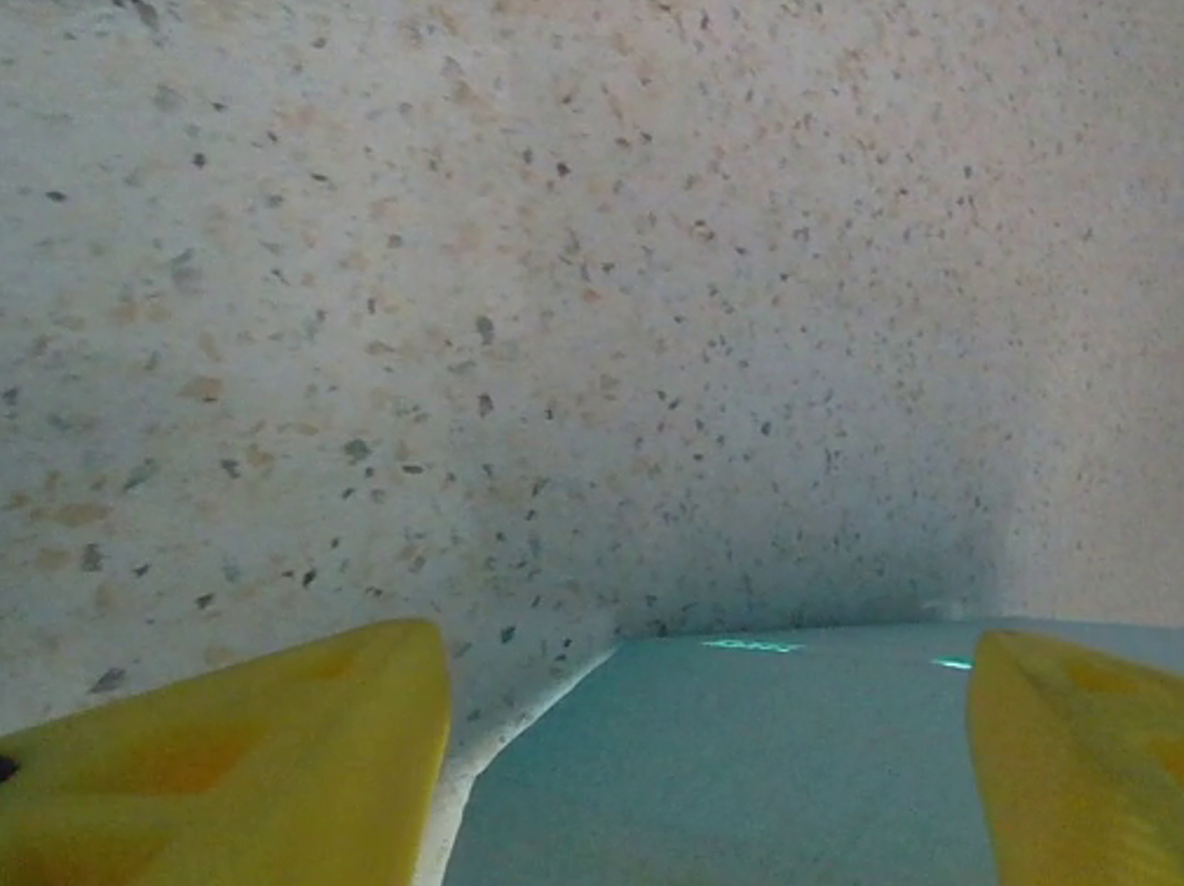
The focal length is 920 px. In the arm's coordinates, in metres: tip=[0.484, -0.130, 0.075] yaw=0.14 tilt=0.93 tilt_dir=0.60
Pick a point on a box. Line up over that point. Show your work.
Box: at (742, 800)
Spot straight below the gripper: (383, 545)
Error right in the picture ≈ 0.021 m
Error up in the picture ≈ -0.029 m
Picture right, in the arm's axes = (cos(yaw), sin(yaw)) = (cos(0.14), sin(0.14)) = (0.990, 0.140)
Picture up, in the arm's axes = (-sin(yaw), cos(yaw)) = (-0.140, 0.990)
Move = error right × picture right + error up × picture up = 0.021 × (0.990, 0.140) + (-0.029) × (-0.140, 0.990) = (0.025, -0.026) m
Target = tip + move = (0.484, -0.130) + (0.025, -0.026) = (0.509, -0.156) m
Length of the move = √(0.025² + (-0.026)²) = 0.036 m
Lined up before moving (within 0.02 m)? 0.036 ≥ 0.02, so no
